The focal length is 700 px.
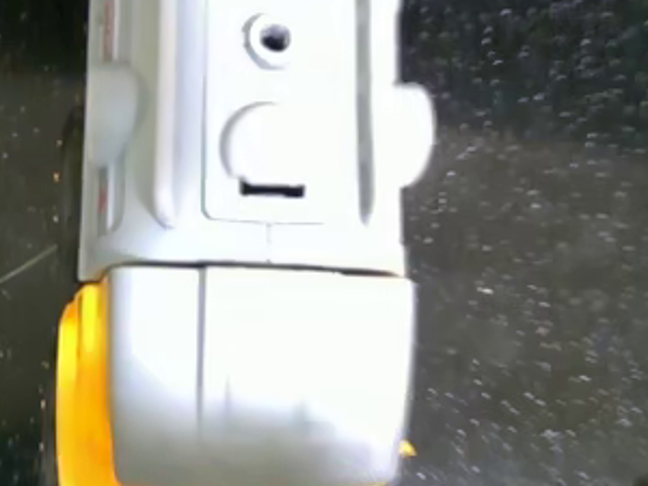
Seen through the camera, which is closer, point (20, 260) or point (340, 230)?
point (340, 230)

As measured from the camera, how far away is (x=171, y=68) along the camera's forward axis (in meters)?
0.090

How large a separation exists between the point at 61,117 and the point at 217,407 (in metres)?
0.094

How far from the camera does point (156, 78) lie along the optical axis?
0.296 feet

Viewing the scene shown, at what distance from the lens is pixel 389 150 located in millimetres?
98

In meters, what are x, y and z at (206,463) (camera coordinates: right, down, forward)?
(-0.015, 0.027, 0.085)

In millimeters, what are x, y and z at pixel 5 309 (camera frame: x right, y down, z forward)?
(-67, 14, 141)

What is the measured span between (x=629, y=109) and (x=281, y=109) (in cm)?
13.6

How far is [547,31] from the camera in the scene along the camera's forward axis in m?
0.195

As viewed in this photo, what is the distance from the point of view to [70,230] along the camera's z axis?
14.6cm

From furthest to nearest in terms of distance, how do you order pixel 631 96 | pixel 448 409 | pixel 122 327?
pixel 631 96 > pixel 448 409 > pixel 122 327

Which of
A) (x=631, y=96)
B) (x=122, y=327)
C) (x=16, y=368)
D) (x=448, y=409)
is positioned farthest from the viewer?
(x=631, y=96)

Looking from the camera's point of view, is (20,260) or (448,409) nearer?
(20,260)

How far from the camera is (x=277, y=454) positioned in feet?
0.285

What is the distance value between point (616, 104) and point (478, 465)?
0.102 metres

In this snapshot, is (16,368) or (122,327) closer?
(122,327)

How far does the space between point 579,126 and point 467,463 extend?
0.301 ft

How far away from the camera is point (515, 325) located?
6.87 inches

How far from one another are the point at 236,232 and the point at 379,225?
0.063ft

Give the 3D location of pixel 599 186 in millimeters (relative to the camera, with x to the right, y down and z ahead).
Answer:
(70, -14, 189)

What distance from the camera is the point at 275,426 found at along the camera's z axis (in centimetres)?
8.7

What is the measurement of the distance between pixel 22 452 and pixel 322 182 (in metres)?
0.091

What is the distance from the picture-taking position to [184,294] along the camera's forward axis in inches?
3.41
